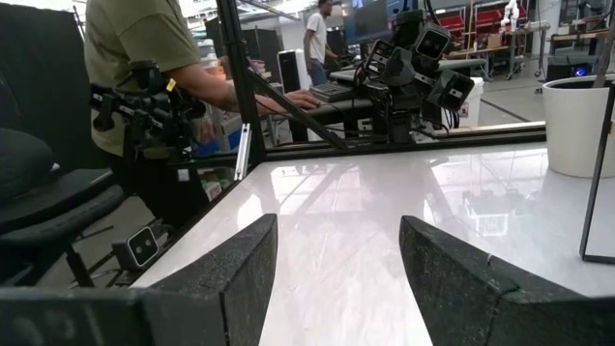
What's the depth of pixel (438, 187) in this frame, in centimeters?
Depth: 49.0 centimeters.
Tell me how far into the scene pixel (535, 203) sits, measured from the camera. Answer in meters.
About 0.405 meters from the camera.
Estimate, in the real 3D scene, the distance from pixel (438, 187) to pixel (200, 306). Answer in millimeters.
~493 millimeters
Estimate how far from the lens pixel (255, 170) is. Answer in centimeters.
It's 71.9 centimeters away.
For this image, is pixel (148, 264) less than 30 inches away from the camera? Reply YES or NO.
YES
